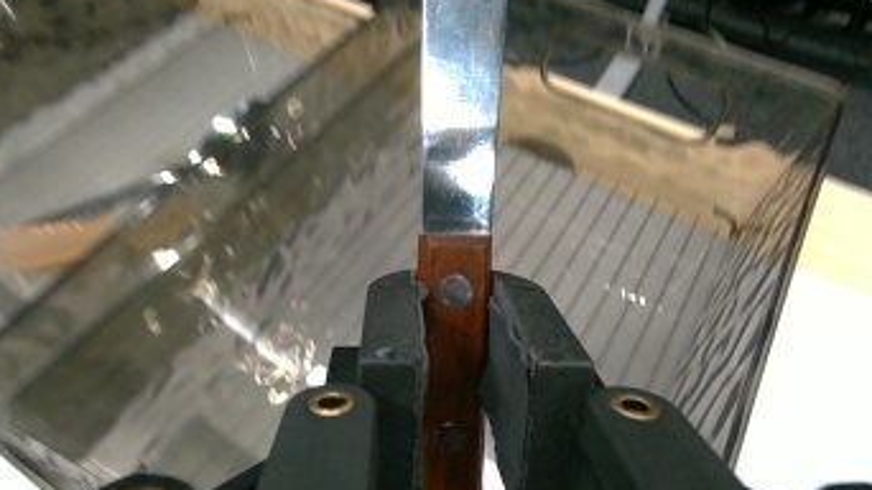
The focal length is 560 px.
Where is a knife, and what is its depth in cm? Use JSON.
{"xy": [465, 3], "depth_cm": 8.5}
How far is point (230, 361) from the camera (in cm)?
21.8
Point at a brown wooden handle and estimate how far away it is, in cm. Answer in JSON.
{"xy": [452, 256], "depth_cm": 8.7}
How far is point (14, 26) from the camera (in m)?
0.308
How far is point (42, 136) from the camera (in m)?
0.292
